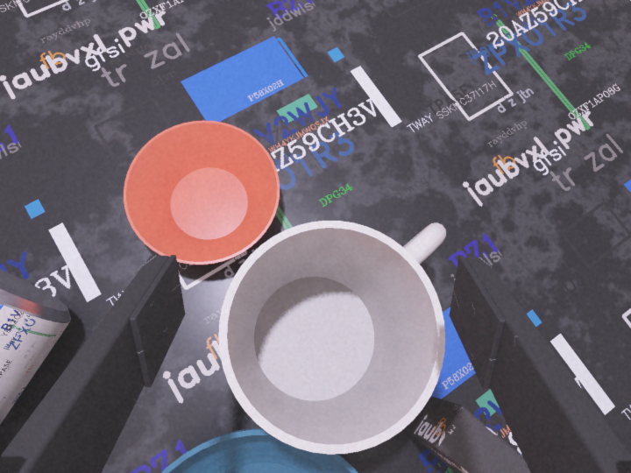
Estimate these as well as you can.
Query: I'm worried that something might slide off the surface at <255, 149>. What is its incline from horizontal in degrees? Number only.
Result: 52
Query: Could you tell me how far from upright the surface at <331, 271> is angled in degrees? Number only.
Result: 4
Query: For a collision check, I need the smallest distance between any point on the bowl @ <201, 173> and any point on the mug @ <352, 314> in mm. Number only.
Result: 20
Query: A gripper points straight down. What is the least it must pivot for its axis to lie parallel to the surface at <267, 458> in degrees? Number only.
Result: 51
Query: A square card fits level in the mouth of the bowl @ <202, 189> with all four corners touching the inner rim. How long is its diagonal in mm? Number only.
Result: 84
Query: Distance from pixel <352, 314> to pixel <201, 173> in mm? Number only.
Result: 129
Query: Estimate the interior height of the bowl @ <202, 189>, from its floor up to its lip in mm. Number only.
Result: 23
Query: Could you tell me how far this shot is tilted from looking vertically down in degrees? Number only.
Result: 16
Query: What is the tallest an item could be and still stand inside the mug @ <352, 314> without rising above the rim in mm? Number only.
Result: 93
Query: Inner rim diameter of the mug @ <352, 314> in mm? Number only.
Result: 80
